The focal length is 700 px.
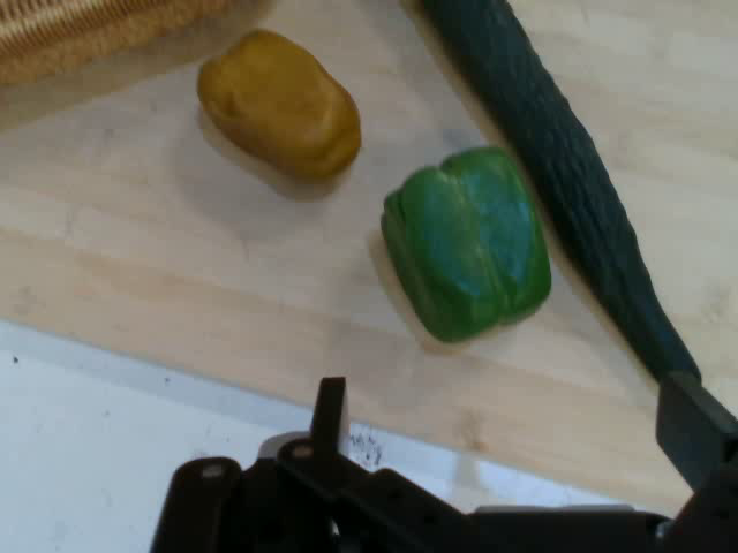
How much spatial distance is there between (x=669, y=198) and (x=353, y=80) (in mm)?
186

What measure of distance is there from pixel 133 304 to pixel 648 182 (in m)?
0.282

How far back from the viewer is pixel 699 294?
36.2cm

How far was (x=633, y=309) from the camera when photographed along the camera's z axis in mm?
346

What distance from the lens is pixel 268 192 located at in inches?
15.05

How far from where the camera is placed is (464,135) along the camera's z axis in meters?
0.390

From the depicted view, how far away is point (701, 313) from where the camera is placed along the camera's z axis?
359mm

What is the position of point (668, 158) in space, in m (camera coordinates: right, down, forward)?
(0.163, -0.064, 0.384)

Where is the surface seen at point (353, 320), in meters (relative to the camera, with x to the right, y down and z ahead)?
(-0.008, 0.024, 0.361)

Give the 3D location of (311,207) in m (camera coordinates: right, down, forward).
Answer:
(-0.032, -0.037, 0.379)

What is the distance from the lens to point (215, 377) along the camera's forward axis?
354 mm

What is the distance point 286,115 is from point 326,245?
2.82 inches

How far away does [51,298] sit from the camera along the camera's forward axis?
36.7 cm

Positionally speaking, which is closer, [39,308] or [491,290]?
[491,290]

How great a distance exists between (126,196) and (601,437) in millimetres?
277

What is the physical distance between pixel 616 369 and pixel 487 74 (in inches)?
6.53

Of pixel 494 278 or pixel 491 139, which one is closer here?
pixel 494 278

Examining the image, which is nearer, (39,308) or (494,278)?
(494,278)

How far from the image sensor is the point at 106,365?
0.356 meters

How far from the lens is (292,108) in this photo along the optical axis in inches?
13.57

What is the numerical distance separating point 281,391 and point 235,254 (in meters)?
0.078
